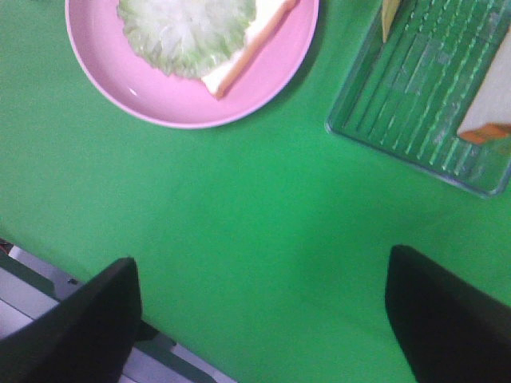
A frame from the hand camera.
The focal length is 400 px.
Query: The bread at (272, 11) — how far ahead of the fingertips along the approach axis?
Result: About 24.9cm.
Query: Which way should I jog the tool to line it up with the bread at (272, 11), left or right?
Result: Right.
